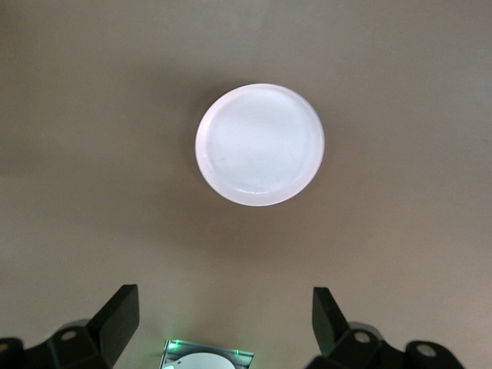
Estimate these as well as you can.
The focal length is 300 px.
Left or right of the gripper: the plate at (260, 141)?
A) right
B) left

A

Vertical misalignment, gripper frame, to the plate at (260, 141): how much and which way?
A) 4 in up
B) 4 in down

A

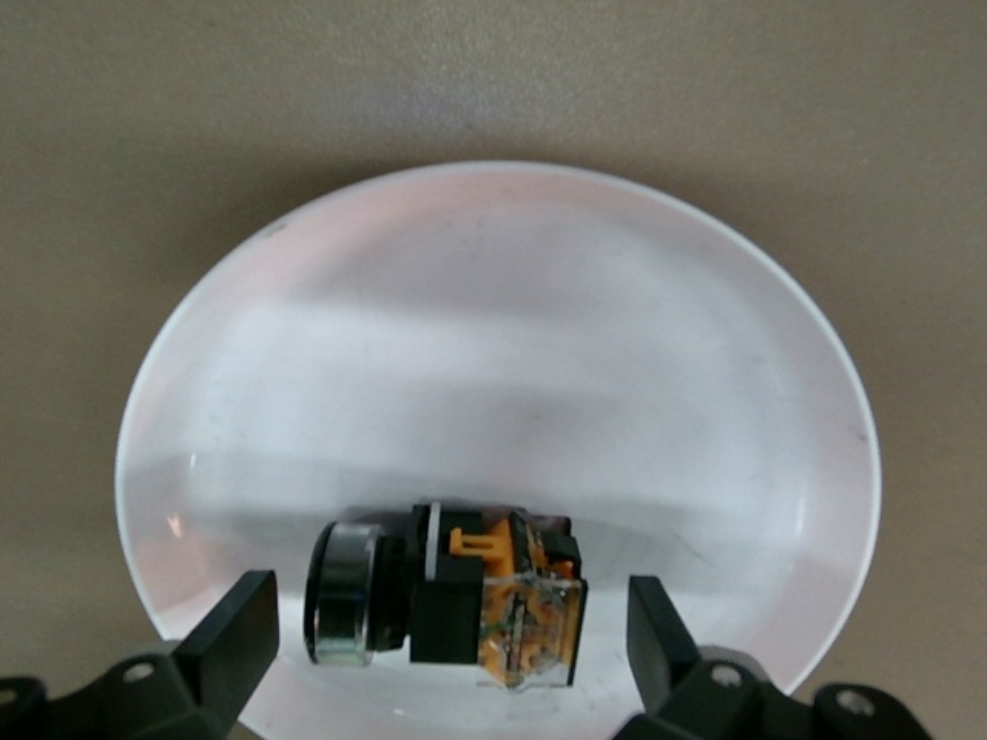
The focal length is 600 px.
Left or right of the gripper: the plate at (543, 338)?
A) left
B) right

B

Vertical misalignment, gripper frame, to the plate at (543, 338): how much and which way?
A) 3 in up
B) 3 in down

A

